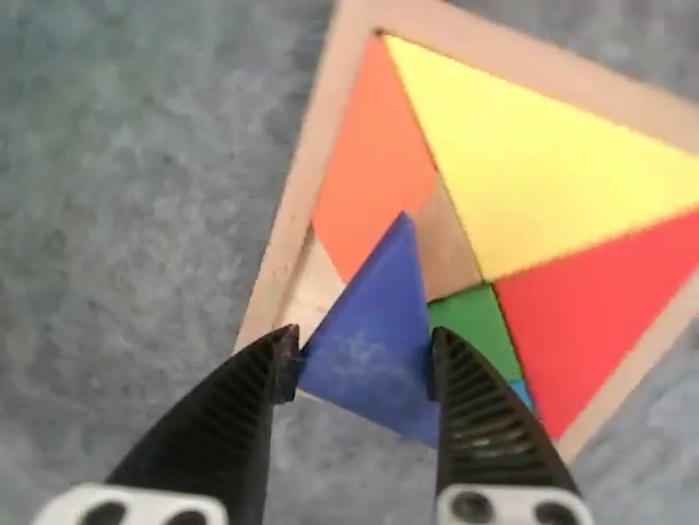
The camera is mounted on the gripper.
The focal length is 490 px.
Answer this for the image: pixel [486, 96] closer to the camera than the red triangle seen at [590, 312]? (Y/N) Y
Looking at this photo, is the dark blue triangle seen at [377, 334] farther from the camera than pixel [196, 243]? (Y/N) N
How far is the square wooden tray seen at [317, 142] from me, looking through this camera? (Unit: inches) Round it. 5 inches
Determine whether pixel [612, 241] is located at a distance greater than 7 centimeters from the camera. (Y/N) Y
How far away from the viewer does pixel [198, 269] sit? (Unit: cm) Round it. 15 centimeters
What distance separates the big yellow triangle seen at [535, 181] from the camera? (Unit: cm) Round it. 13 centimeters
